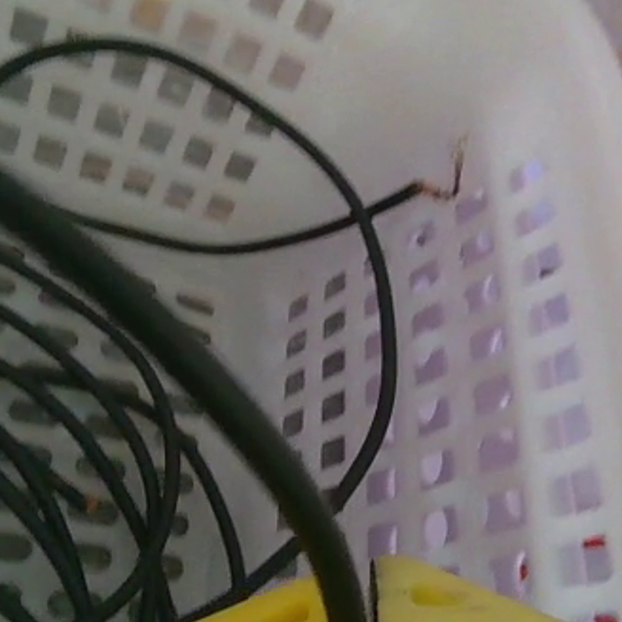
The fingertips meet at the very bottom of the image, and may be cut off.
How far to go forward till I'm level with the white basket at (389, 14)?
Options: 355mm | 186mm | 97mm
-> 97mm
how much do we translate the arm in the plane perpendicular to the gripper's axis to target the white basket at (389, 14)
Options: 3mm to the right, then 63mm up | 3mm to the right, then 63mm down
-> 3mm to the right, then 63mm up
